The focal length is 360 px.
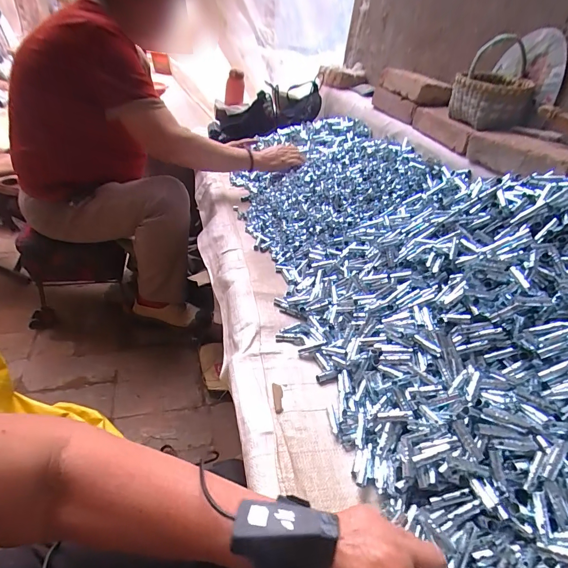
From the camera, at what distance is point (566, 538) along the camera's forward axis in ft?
0.981

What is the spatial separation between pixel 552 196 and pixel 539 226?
6.3cm

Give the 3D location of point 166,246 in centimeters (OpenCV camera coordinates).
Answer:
(-31.3, -10.0, 96.1)

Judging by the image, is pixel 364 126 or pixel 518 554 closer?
pixel 518 554

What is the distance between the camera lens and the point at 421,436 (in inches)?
15.42

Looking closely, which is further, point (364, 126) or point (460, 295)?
point (364, 126)

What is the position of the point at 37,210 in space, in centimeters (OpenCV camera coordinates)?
(-66.1, -19.6, 96.3)

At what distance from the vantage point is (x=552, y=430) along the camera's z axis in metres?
0.363

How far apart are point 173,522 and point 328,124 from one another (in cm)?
119.2

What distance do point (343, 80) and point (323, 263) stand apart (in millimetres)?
998

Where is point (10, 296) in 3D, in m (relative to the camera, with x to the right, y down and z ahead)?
(-0.881, 0.040, 1.156)

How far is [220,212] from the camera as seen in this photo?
0.892 meters

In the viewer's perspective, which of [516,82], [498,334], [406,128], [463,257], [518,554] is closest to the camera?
[518,554]

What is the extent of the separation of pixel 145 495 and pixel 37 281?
103.0 centimetres

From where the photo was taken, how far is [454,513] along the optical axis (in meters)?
0.347

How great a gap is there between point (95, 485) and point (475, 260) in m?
0.514

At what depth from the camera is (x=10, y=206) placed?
1088 millimetres

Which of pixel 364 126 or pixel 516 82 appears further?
pixel 364 126

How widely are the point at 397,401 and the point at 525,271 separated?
24.1 centimetres

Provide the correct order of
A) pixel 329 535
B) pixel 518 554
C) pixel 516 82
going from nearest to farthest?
pixel 329 535, pixel 518 554, pixel 516 82

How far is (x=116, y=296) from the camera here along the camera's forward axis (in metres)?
1.213

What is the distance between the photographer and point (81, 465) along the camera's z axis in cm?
28.2

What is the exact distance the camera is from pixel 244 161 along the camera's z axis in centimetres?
95.0
